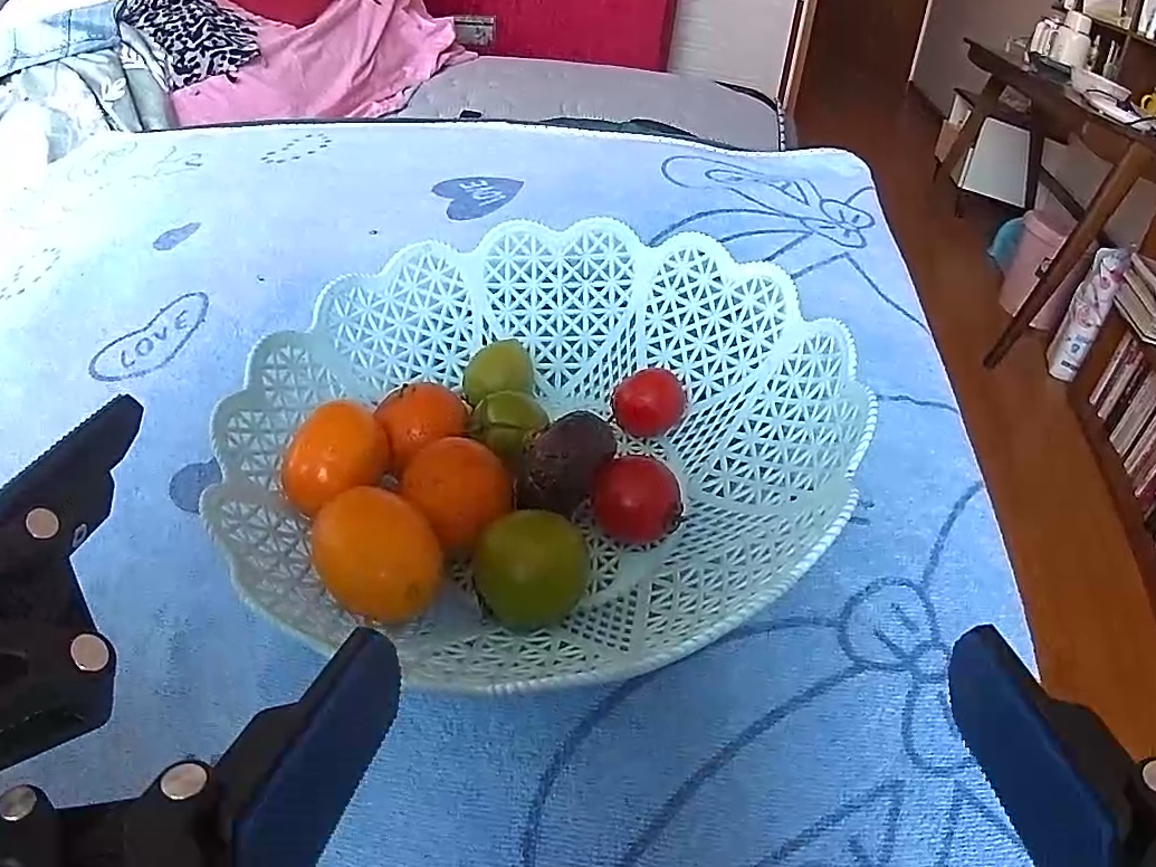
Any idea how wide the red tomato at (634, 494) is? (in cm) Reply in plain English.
About 2.9 cm across.
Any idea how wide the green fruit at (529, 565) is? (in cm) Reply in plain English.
3.4 cm wide.
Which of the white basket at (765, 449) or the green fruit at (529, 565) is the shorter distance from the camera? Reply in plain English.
Pretty sure it's the green fruit.
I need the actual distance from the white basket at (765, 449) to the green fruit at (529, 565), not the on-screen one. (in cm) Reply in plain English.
Roughly 9.5 cm.
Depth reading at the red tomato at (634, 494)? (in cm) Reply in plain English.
Depth: 21.8 cm.
